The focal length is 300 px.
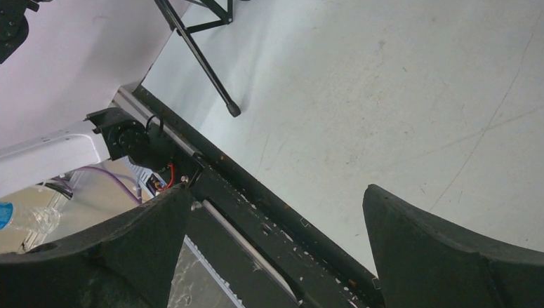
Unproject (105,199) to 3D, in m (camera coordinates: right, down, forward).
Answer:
(-0.376, 0.103, 0.688)

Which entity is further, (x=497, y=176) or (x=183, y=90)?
(x=183, y=90)

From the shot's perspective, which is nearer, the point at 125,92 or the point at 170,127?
the point at 170,127

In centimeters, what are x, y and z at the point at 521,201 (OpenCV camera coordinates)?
(25.3, 4.8, 29.7)

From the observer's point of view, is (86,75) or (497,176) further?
(86,75)

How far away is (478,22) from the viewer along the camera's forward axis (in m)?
0.365

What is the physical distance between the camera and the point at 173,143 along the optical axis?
1.935 feet

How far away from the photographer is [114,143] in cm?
48.3

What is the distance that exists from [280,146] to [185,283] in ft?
0.888

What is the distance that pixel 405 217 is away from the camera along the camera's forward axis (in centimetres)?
10.1

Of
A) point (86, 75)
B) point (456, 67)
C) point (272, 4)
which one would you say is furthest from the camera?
point (86, 75)

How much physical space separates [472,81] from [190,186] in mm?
452

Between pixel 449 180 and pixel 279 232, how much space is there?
22.9cm

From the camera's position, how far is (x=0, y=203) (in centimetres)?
68.7

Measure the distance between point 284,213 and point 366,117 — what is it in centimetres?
18.0

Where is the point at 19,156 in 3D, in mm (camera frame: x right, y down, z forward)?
(-340, 4, 411)

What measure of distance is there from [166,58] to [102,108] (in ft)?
0.743

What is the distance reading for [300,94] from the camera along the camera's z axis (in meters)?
0.479

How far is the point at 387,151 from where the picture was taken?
383 millimetres

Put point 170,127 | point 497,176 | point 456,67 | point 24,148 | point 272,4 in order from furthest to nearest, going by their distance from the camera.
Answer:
1. point 170,127
2. point 272,4
3. point 24,148
4. point 456,67
5. point 497,176

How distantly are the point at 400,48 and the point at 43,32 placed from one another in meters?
0.693

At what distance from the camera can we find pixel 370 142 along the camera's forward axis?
398mm

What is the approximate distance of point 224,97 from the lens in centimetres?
51.7
